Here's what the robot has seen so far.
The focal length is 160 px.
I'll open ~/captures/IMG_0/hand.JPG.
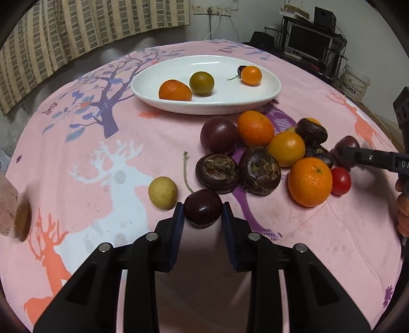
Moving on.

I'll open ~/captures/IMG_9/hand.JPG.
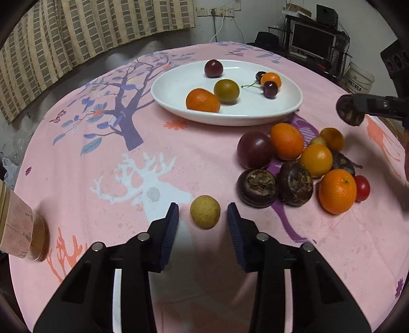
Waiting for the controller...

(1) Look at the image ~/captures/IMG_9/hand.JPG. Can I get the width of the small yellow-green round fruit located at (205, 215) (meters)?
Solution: Around 0.026 m.
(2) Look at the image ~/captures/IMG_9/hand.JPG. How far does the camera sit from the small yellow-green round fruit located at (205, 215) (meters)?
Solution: Around 0.115 m.
